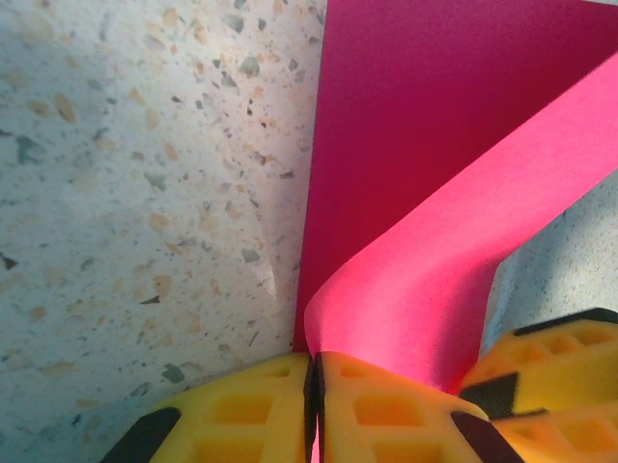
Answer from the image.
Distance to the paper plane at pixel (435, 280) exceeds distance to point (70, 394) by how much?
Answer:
About 5.9 cm.
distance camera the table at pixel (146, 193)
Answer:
About 6.0 cm.
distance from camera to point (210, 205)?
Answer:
About 6.8 cm.
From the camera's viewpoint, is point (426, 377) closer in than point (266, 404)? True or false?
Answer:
False.
